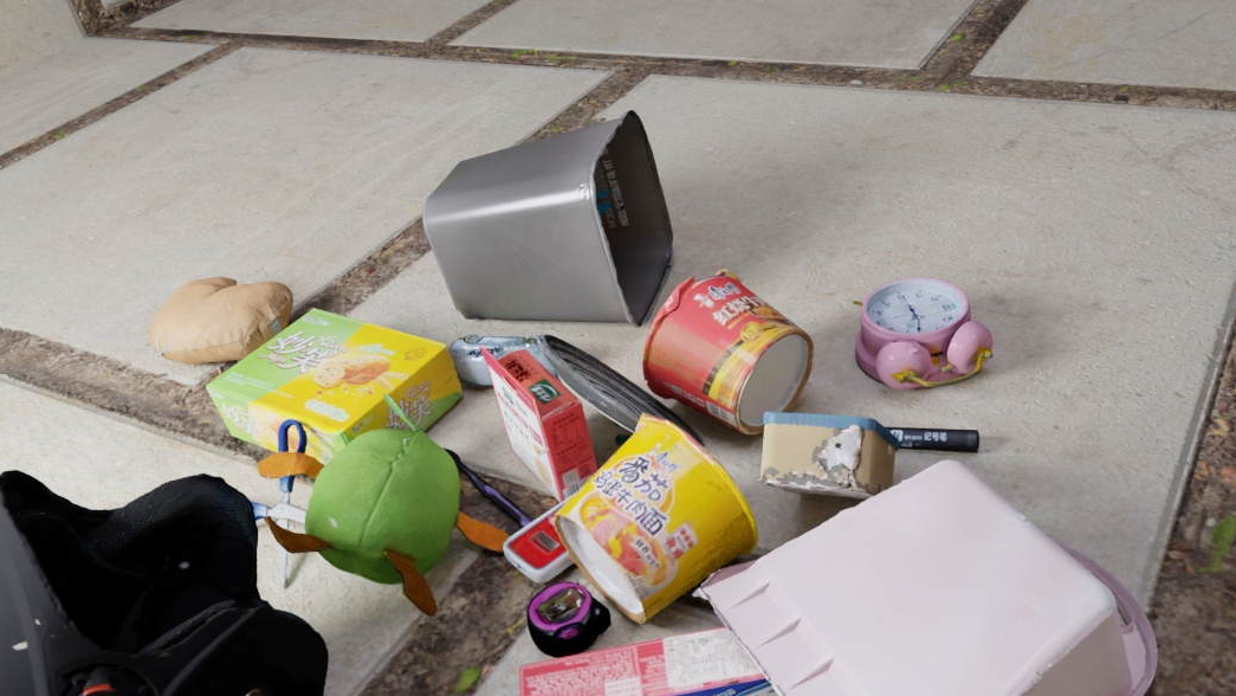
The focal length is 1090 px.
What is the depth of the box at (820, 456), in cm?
86.5
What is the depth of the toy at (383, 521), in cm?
93.0
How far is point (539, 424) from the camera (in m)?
0.96
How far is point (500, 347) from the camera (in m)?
1.11
